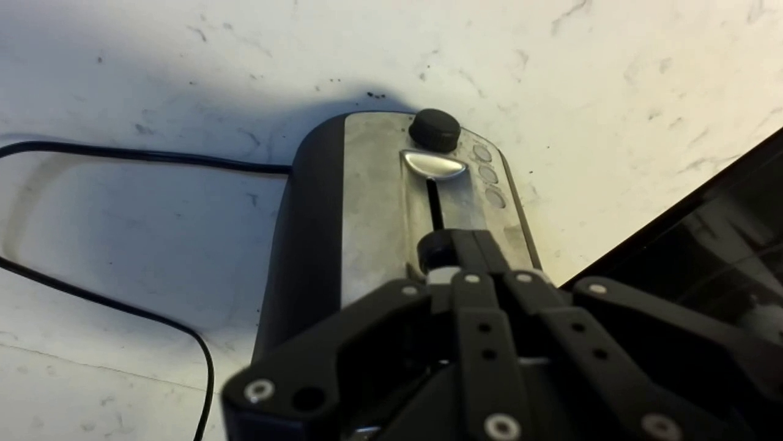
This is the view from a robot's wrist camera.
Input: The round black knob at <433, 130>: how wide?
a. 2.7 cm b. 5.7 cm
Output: a.
